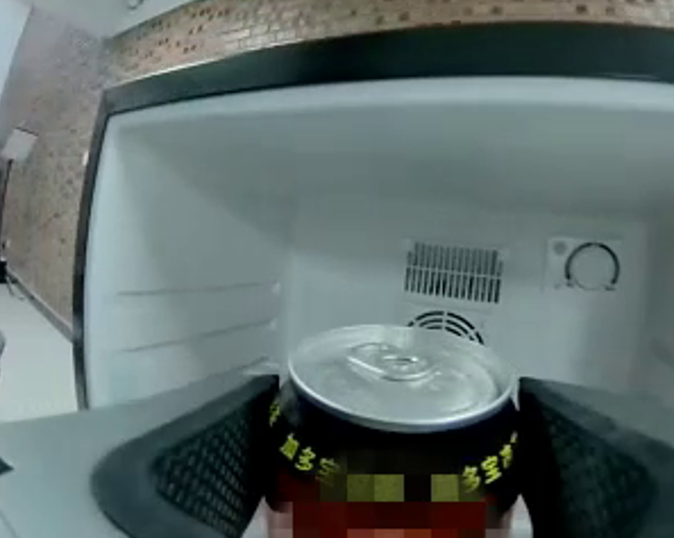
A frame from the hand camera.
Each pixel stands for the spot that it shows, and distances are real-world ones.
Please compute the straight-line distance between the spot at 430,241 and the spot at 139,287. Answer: About 9.6 inches.
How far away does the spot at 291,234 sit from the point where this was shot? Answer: About 14.8 inches.
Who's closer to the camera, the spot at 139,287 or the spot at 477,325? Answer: The spot at 139,287.
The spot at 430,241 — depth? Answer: About 12.3 inches.
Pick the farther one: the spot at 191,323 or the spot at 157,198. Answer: The spot at 191,323.
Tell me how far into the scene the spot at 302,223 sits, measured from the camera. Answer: About 14.7 inches.
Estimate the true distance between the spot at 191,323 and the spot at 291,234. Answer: About 5.6 inches.
